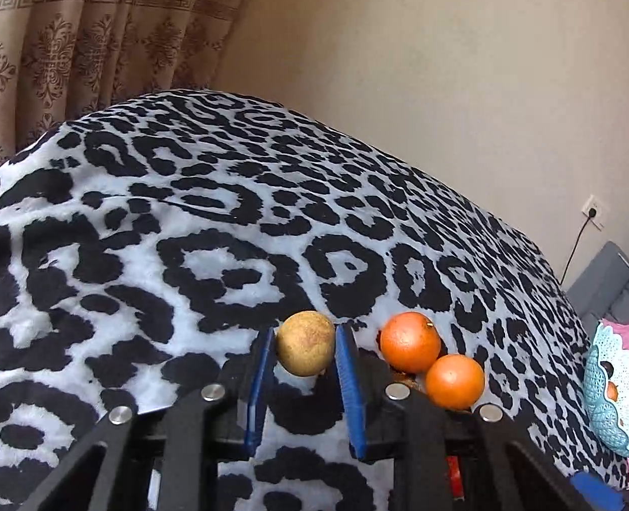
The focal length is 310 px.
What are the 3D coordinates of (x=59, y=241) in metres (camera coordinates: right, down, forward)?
(-0.147, -0.008, 0.134)

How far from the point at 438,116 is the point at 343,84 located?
32.6 cm

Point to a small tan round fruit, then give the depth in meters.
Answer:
[306,343], 0.120 meters

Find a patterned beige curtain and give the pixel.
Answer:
(57, 38)

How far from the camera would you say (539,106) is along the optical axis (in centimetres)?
76.1

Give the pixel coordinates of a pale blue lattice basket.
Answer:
(621,405)

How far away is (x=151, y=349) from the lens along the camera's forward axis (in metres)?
0.130

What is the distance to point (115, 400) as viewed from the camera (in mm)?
104

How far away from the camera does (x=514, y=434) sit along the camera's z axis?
0.057m

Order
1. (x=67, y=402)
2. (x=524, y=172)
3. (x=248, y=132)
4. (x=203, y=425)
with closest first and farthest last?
(x=203, y=425) < (x=67, y=402) < (x=248, y=132) < (x=524, y=172)

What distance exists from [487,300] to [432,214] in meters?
0.149

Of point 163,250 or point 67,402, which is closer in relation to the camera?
point 67,402

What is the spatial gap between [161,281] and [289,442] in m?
0.109

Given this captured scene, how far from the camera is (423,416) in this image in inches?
2.69

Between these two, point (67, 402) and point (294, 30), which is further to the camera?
point (294, 30)

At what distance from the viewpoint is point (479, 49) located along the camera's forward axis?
2.363 ft

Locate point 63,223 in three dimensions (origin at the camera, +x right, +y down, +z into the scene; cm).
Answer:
(-14.6, -1.9, 13.7)

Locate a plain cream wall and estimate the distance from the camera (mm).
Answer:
[460,73], 782 mm

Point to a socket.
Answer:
(593, 211)

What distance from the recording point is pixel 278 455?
119 millimetres

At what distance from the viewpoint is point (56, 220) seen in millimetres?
133

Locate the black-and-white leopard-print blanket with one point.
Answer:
(157, 249)

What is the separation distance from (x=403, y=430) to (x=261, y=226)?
7.09 inches
